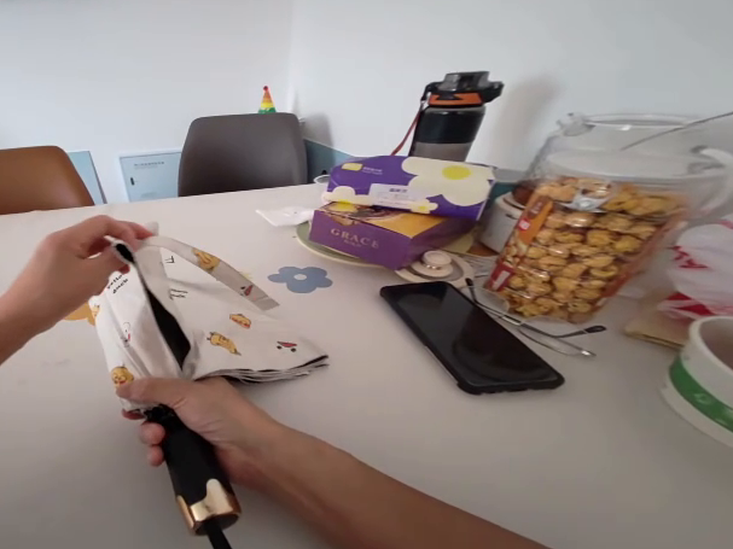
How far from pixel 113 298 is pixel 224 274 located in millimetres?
121

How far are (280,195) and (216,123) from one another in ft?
2.201

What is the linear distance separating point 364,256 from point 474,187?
0.496 ft

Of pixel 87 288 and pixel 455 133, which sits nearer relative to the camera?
pixel 87 288

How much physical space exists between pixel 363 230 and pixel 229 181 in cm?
92.5

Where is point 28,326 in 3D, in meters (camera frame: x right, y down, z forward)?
(-0.193, 0.046, 0.173)

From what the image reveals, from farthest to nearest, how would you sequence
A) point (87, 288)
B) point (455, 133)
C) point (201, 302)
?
point (455, 133) → point (201, 302) → point (87, 288)

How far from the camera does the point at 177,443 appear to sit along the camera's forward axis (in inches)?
8.75

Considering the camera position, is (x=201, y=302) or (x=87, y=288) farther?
(x=201, y=302)

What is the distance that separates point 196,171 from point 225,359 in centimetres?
116.2

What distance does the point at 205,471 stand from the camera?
0.212 metres

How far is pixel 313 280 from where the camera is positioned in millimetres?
511

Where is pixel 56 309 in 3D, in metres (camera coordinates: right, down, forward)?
(-0.183, 0.033, 0.186)

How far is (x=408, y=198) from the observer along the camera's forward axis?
517 mm

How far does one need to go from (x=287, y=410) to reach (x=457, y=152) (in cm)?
59.0

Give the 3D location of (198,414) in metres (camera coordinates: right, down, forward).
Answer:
(-0.101, 0.122, 0.231)

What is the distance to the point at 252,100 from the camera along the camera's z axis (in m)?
1.506

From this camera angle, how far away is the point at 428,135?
0.677m

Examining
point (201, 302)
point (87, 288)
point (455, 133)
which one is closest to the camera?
point (87, 288)

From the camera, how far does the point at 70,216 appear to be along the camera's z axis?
1.957 ft

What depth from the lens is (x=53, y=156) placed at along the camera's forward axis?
0.742 metres

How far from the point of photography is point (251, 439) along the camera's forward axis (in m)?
0.226

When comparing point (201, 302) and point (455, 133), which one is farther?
point (455, 133)
